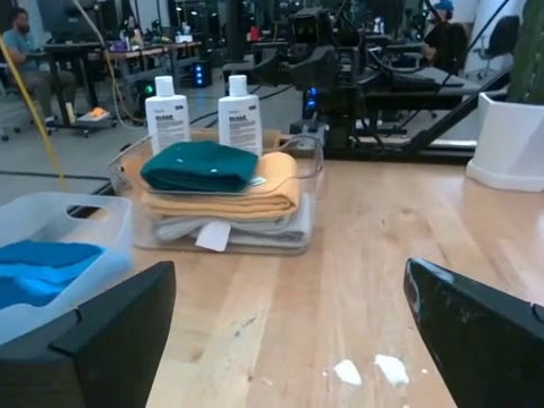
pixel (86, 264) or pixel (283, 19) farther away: Pixel (283, 19).
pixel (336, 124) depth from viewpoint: 74.3 cm.
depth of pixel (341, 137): 74.8 cm.
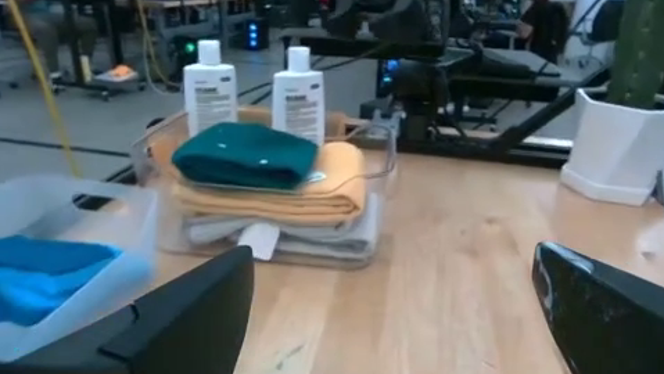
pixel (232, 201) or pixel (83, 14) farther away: Pixel (83, 14).
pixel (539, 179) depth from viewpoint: 67.7 cm.
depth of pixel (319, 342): 35.1 cm.
